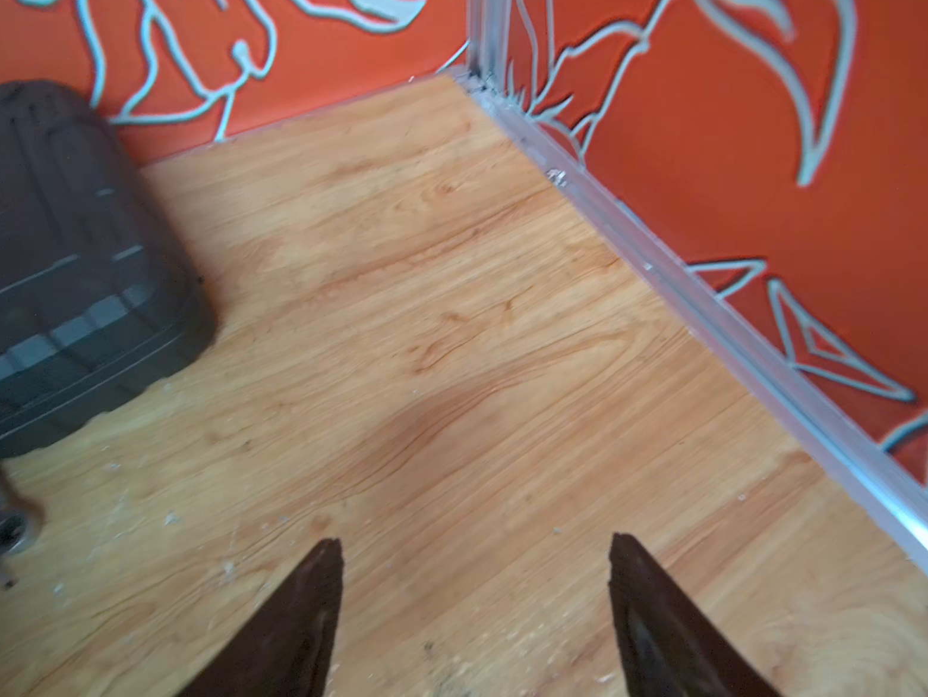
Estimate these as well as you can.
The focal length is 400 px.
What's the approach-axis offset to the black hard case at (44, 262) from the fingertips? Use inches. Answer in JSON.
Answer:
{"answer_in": 5.5}
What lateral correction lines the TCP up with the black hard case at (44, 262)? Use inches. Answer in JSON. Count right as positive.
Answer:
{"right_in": -9.1}
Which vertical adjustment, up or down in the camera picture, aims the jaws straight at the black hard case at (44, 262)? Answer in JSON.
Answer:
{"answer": "up"}
